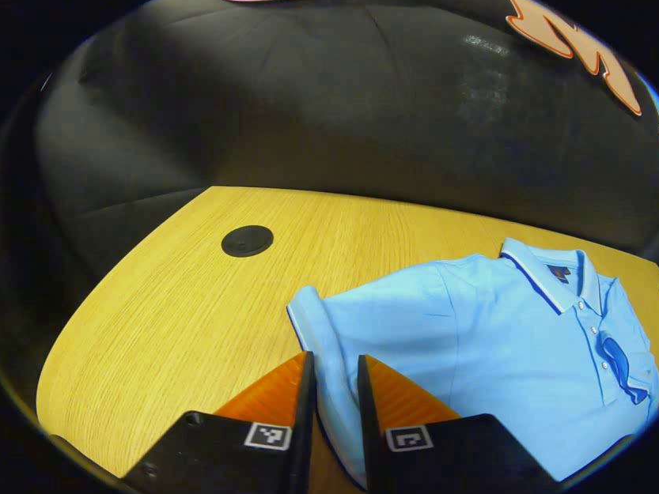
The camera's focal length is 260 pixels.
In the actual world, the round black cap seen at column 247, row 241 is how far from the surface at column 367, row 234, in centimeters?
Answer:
I'd say 12.2 centimeters.
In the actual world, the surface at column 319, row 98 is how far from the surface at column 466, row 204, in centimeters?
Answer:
I'd say 24.3 centimeters.
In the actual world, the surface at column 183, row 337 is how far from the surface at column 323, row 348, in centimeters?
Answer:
I'd say 10.3 centimeters.
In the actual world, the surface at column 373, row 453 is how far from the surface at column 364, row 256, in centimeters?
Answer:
I'd say 18.8 centimeters.
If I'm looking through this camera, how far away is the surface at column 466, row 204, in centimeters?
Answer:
It's 30.2 centimeters away.
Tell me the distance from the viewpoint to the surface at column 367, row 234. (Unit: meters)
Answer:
Estimated at 0.257 meters.
